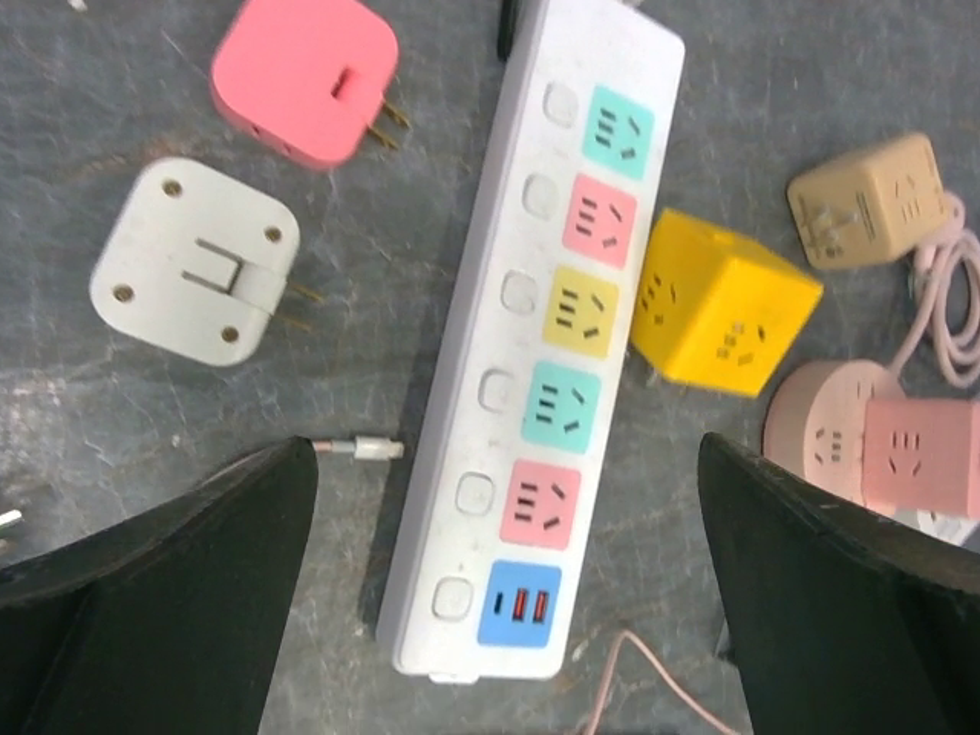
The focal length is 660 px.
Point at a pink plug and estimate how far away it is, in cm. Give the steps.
Pixel: (947, 447)
Edge pixels: (944, 514), (952, 401)
Size in the image = sqrt((952 - 944)**2 + (514 - 401)**2) = 113 px
Actual size ~ 5.7 cm
Depth = focal length * actual size / size in the image = 660 * 5.7 / 113 = 33.3 cm
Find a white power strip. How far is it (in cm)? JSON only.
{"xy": [476, 608], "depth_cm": 26.4}
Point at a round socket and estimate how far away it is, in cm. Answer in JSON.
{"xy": [824, 394], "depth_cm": 36.1}
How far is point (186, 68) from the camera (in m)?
0.243
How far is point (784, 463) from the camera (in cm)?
36.2
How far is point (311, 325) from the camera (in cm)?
26.4
